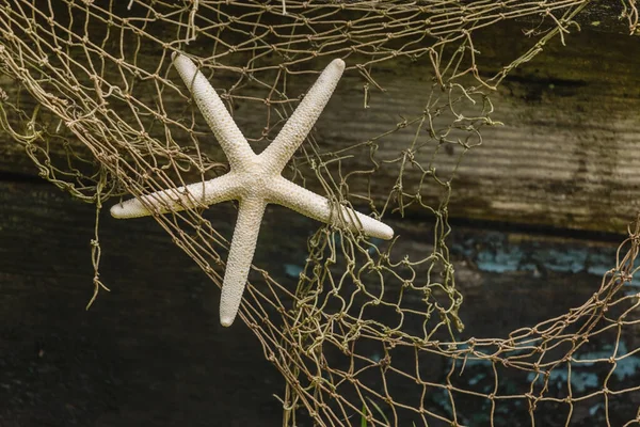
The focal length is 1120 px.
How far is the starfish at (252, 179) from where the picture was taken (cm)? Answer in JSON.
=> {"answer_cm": 56.8}
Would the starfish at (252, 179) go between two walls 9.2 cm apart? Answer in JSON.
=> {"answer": false}
